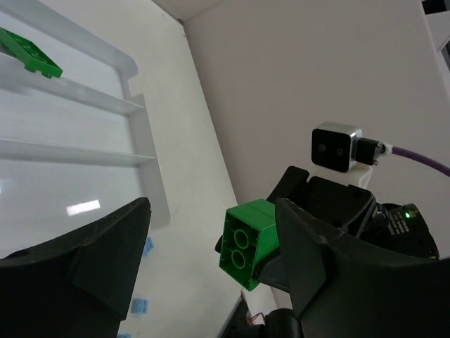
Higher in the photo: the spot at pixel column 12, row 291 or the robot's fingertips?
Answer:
The robot's fingertips
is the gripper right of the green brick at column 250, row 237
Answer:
Nope
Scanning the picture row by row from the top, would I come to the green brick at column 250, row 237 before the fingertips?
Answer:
Nope
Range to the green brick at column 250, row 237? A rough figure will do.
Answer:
0.18 meters
